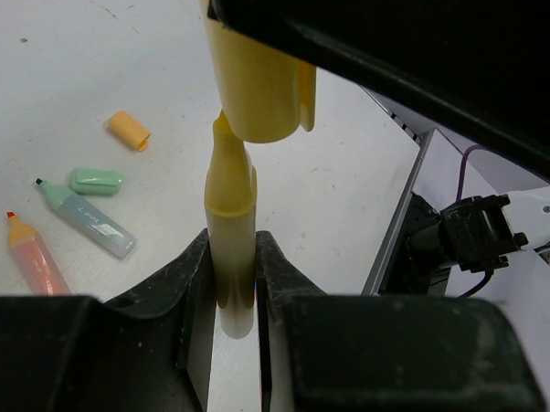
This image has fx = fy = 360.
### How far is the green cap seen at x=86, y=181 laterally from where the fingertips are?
Left by 149 mm.

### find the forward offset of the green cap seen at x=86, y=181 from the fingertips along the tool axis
140 mm.

